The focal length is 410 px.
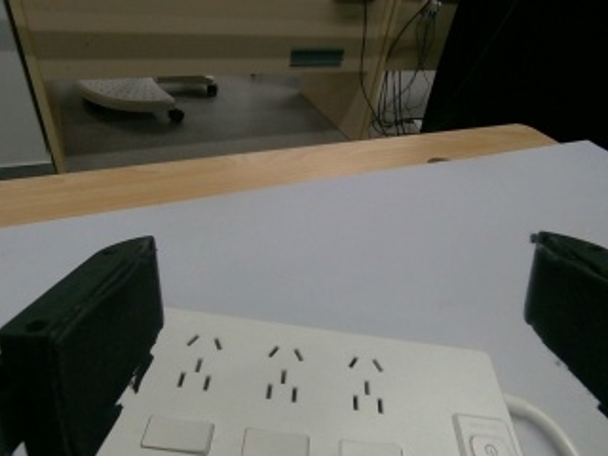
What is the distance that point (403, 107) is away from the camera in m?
1.807

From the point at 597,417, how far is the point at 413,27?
1579 millimetres

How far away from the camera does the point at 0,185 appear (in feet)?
1.196

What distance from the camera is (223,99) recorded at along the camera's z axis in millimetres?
2005

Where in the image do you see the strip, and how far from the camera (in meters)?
(316, 399), 0.206 meters

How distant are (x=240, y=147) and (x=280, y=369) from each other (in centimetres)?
152.9

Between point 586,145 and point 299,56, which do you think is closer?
point 586,145

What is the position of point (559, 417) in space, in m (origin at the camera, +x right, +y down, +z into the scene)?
(0.153, 0.113, 0.246)

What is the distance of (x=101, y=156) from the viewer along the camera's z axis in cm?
148.0

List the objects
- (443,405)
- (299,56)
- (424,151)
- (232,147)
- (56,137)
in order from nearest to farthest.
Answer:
(443,405) → (424,151) → (56,137) → (299,56) → (232,147)

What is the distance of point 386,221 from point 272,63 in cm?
121.7

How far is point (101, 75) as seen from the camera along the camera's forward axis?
1.230 meters

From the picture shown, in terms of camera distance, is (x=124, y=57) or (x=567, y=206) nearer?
(x=567, y=206)

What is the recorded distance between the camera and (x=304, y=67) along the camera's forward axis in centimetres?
149.4

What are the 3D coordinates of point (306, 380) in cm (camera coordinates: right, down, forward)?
(0.1, 7.9, 21.3)

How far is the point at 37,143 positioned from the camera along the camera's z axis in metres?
1.240

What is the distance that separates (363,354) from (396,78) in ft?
5.425

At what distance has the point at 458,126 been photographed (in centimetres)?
150.9
